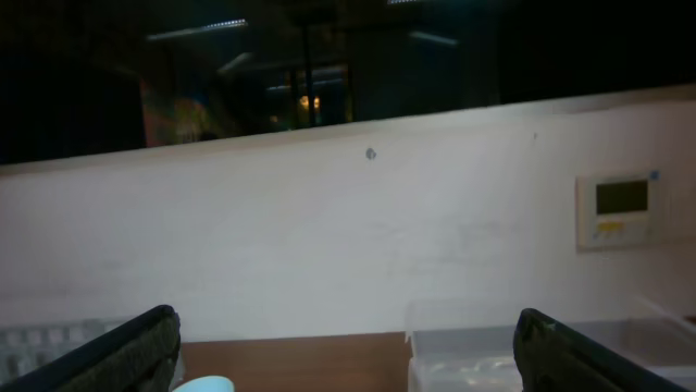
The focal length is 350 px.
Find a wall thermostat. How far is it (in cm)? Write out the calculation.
Location: (620, 209)
Edge pixels: (576, 214), (661, 206)
Apparent size = √((661 − 576)² + (214 − 206)²) = 85 px
Real size ≈ 13.0 cm
Depth = focal length × real size / apparent size = 350 × 13.0 / 85 = 53.5 cm
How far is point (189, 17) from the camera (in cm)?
78.0
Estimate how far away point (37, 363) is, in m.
0.61
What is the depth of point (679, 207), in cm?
56.6
